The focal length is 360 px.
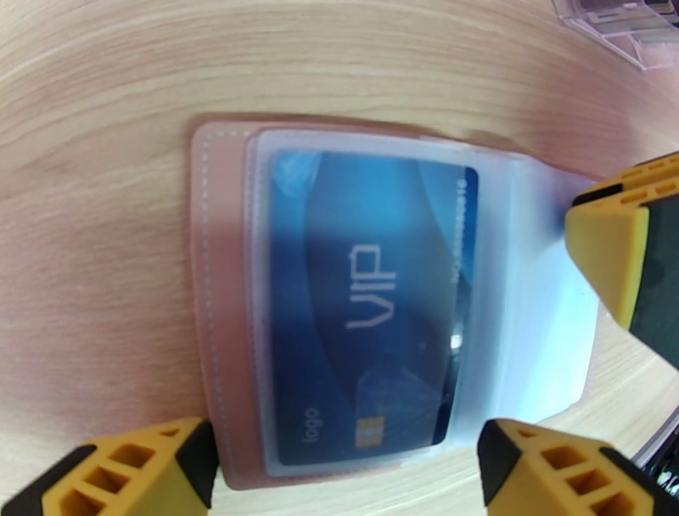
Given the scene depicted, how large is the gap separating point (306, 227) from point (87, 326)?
0.226 feet

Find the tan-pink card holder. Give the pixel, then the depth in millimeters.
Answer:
(203, 280), 81 millimeters

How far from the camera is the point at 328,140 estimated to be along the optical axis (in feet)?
0.261

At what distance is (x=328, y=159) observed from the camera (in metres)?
0.080

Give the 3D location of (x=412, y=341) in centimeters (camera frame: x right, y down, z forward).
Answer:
(1.9, 2.0, 9.2)

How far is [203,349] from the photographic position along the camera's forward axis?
0.275ft

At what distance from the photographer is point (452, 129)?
0.099m

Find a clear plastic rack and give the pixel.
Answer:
[628, 30]

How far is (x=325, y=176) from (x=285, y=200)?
11 millimetres

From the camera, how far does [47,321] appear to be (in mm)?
75

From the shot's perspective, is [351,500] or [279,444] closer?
[279,444]

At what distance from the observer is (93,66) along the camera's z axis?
69mm

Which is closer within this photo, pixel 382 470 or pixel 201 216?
pixel 201 216

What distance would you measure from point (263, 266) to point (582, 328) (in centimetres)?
12.7

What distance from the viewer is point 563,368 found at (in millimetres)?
120

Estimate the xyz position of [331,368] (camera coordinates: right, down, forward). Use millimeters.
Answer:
(-3, 26, 87)

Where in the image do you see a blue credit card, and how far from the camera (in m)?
(366, 306), 0.087 m

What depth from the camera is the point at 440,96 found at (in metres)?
0.097

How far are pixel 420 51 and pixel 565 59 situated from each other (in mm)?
78
